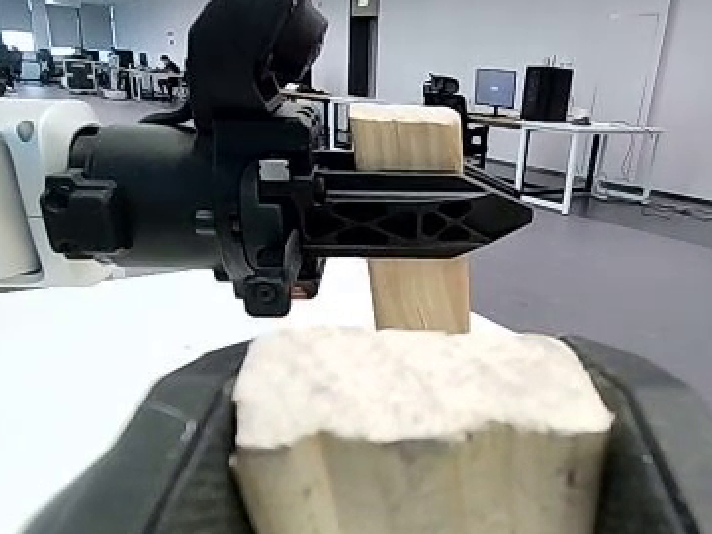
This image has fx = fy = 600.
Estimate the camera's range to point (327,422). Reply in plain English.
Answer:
The depth is 2.7 inches.
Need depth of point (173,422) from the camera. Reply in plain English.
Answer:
Around 2.7 inches.
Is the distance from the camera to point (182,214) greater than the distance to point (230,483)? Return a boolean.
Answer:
true
